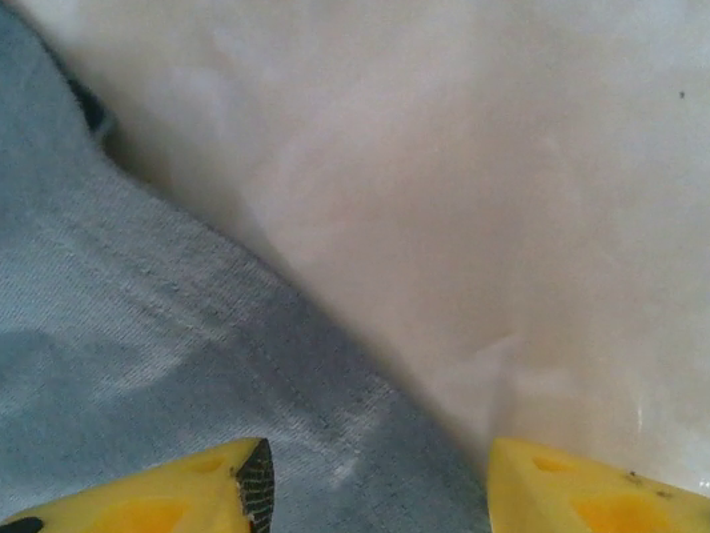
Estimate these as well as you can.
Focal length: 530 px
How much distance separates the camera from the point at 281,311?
10.5 centimetres
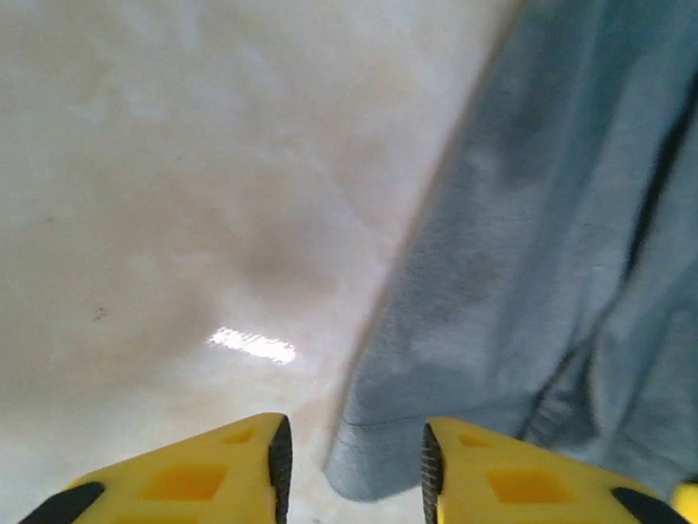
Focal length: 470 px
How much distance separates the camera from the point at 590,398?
18.8 centimetres
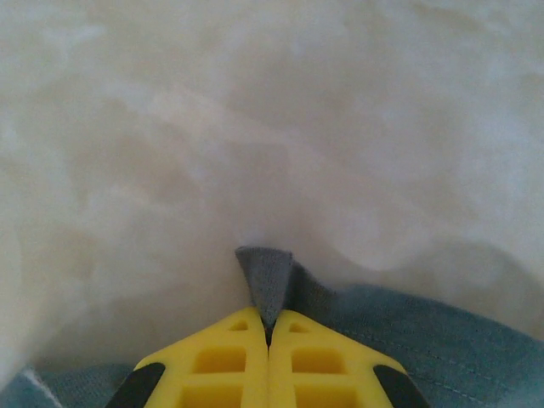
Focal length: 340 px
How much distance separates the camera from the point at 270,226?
9.7 centimetres
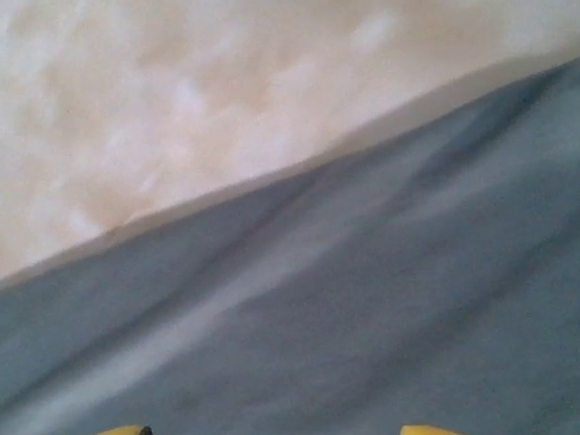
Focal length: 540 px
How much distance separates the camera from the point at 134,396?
25.5 centimetres
